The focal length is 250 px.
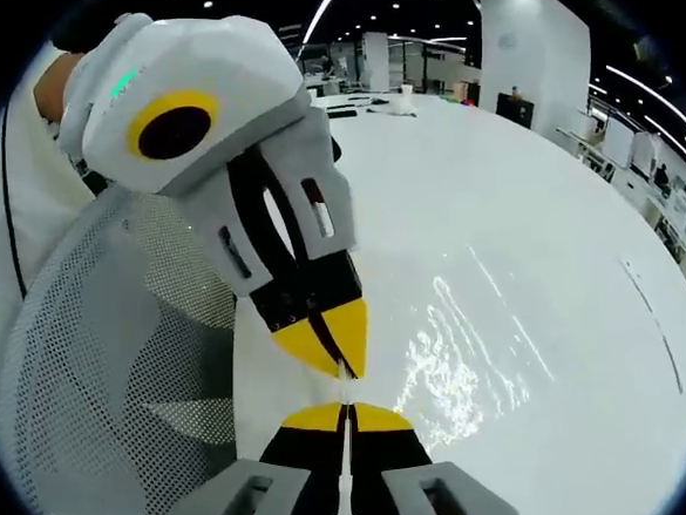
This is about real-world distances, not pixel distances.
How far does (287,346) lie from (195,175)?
0.093m

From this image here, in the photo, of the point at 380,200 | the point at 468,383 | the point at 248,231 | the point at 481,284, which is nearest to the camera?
the point at 248,231

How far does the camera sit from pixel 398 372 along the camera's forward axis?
16.3 cm

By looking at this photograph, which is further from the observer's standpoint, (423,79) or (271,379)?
(423,79)

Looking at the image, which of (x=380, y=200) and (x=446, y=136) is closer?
(x=380, y=200)

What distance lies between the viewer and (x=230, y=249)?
11.4cm

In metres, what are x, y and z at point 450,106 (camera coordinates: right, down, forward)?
(0.545, -0.795, 1.016)

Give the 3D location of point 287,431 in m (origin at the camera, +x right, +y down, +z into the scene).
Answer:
(-0.019, 0.059, 0.068)

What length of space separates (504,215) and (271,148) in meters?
0.331

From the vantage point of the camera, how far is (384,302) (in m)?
0.211

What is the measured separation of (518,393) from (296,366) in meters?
0.179

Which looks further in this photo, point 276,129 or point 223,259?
point 223,259

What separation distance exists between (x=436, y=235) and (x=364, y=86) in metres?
5.794

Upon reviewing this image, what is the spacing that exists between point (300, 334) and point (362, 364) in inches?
1.40

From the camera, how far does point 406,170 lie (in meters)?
0.396

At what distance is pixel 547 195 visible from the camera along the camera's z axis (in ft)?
1.153

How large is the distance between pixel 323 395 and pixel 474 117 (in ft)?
3.701

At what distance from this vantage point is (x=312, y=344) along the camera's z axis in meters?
0.116

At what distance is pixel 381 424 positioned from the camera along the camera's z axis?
78 mm

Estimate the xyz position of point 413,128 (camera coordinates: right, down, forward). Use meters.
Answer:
(0.196, -0.370, 0.615)

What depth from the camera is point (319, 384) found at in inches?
6.37

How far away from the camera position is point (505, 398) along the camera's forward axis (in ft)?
0.442

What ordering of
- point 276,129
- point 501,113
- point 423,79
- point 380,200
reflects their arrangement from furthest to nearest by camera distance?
point 423,79, point 501,113, point 380,200, point 276,129
